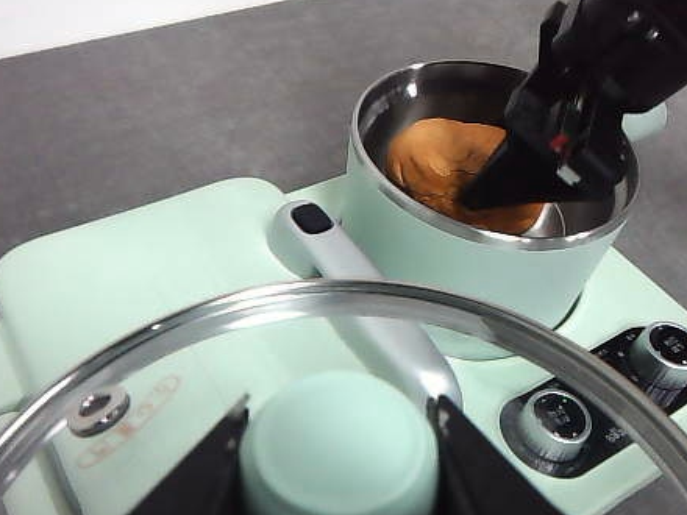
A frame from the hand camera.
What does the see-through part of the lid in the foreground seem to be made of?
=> It seems to be made of clear glass.
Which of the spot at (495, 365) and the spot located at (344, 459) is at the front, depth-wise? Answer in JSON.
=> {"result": "spot located at (344, 459)"}
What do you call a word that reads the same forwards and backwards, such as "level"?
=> A palindrome
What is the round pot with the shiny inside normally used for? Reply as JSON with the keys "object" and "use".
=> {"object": "pot", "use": "cooking or heating food"}
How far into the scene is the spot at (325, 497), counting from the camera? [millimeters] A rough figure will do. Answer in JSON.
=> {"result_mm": 98}
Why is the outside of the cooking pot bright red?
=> The outside of the pot isn't red; it is a pale mint green.
